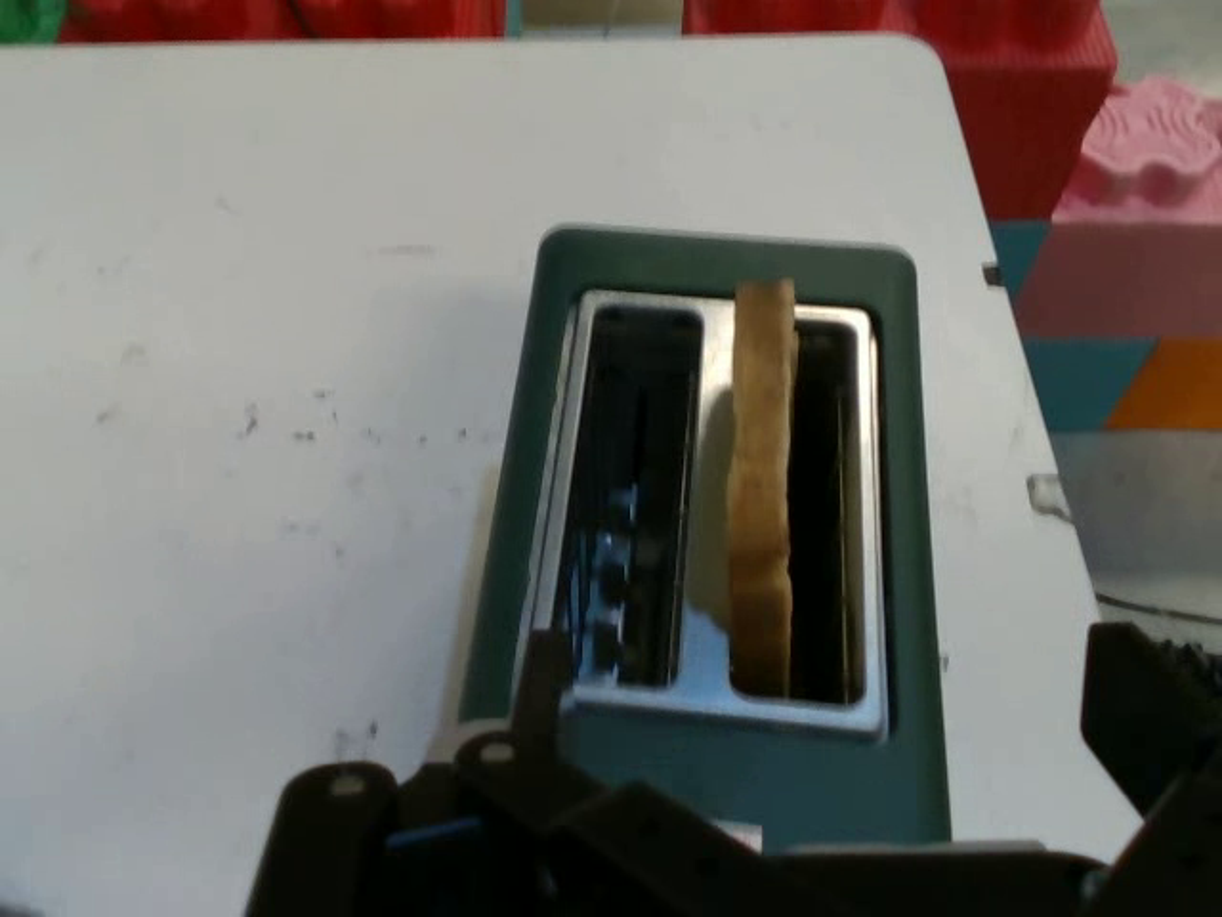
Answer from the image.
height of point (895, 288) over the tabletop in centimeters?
Around 16.0 cm.
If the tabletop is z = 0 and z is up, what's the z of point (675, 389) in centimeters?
Around 12.1 cm.
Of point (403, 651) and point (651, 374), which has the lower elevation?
Point (403, 651).
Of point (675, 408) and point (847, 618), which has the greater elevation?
Point (847, 618).
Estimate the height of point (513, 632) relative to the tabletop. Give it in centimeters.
Around 15.9 cm.
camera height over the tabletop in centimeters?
Around 44.2 cm.
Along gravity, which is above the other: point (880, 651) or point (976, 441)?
Point (880, 651).
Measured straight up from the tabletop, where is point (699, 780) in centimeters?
Around 16.1 cm.
